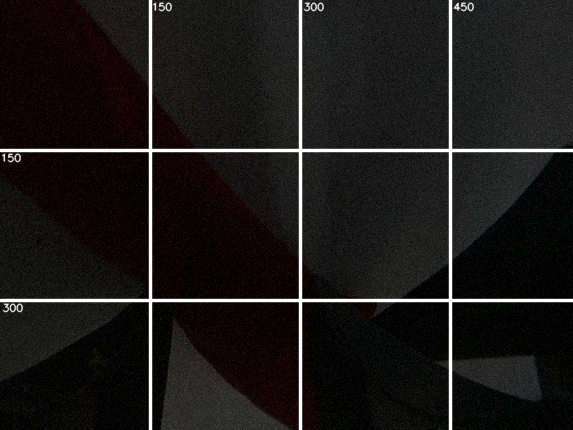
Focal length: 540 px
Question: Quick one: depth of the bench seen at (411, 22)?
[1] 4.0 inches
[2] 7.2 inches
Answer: [2] 7.2 inches

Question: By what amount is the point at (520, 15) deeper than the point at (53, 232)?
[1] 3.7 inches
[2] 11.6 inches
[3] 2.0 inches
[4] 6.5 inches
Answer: [1] 3.7 inches

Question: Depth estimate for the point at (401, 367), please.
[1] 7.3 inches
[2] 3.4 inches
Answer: [2] 3.4 inches

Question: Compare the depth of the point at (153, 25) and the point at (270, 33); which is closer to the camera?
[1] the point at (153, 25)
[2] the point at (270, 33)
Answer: [1] the point at (153, 25)

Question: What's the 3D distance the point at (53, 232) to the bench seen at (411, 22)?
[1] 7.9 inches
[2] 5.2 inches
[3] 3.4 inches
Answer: [2] 5.2 inches

